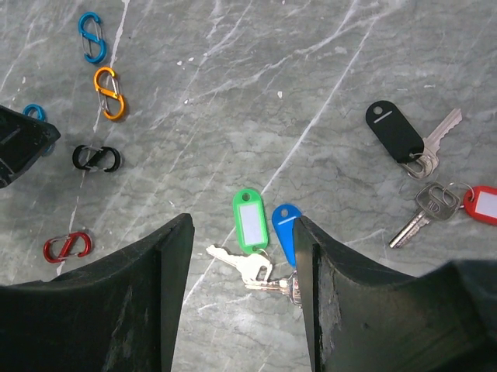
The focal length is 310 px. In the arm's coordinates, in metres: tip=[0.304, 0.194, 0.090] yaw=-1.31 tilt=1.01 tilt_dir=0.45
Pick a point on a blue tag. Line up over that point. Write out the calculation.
Blue tag: at (285, 213)
Spot straight below the gripper: (279, 216)
Gap right in the picture ≈ 0.004 m
Gap up in the picture ≈ 0.002 m
Picture right, in the arm's axes = (cos(yaw), sin(yaw)) = (cos(-1.31), sin(-1.31)) = (0.258, -0.966)
Picture up, in the arm's axes = (-sin(yaw), cos(yaw)) = (0.966, 0.258)
Move = gap right × picture right + gap up × picture up = 0.004 × (0.258, -0.966) + 0.002 × (0.966, 0.258) = (0.003, -0.003) m
New position = tip + move = (0.304, 0.194) + (0.003, -0.003) = (0.307, 0.191) m
Distance to move = √(0.003² + (-0.003)²) = 0.004 m
Lined up before moving (within 0.02 m)? 0.004 < 0.02, so yes
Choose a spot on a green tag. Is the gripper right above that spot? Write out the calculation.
Green tag: at (247, 201)
Spot straight below the gripper: (279, 216)
Gap right in the picture ≈ -0.025 m
Gap up in the picture ≈ 0.011 m
Picture right, in the arm's axes = (cos(yaw), sin(yaw)) = (cos(-1.31), sin(-1.31)) = (0.258, -0.966)
Picture up, in the arm's axes = (-sin(yaw), cos(yaw)) = (0.966, 0.258)
Move = gap right × picture right + gap up × picture up = -0.025 × (0.258, -0.966) + 0.011 × (0.966, 0.258) = (0.004, 0.027) m
New position = tip + move = (0.304, 0.194) + (0.004, 0.027) = (0.308, 0.221) m
Distance to move = √(0.004² + 0.027²) = 0.027 m
Lined up (within 0.02 m)? 0.027 ≥ 0.02, so no
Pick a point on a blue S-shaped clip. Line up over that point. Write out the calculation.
Blue S-shaped clip: at (92, 15)
Spot straight below the gripper: (279, 216)
Gap right in the picture ≈ -0.177 m
Gap up in the picture ≈ 0.185 m
Picture right, in the arm's axes = (cos(yaw), sin(yaw)) = (cos(-1.31), sin(-1.31)) = (0.258, -0.966)
Picture up, in the arm's axes = (-sin(yaw), cos(yaw)) = (0.966, 0.258)
Move = gap right × picture right + gap up × picture up = -0.177 × (0.258, -0.966) + 0.185 × (0.966, 0.258) = (0.133, 0.219) m
New position = tip + move = (0.304, 0.194) + (0.133, 0.219) = (0.437, 0.413) m
Distance to move = √(0.133² + 0.219²) = 0.256 m
Lined up before moving (within 0.02 m)? 0.256 ≥ 0.02, so no
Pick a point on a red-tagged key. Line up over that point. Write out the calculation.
Red-tagged key: at (480, 205)
Spot straight below the gripper: (279, 216)
Gap right in the picture ≈ 0.128 m
Gap up in the picture ≈ 0.008 m
Picture right, in the arm's axes = (cos(yaw), sin(yaw)) = (cos(-1.31), sin(-1.31)) = (0.258, -0.966)
Picture up, in the arm's axes = (-sin(yaw), cos(yaw)) = (0.966, 0.258)
Move = gap right × picture right + gap up × picture up = 0.128 × (0.258, -0.966) + 0.008 × (0.966, 0.258) = (0.041, -0.122) m
New position = tip + move = (0.304, 0.194) + (0.041, -0.122) = (0.345, 0.072) m
Distance to move = √(0.041² + (-0.122)²) = 0.129 m
Lined up before moving (within 0.02 m)? 0.129 ≥ 0.02, so no
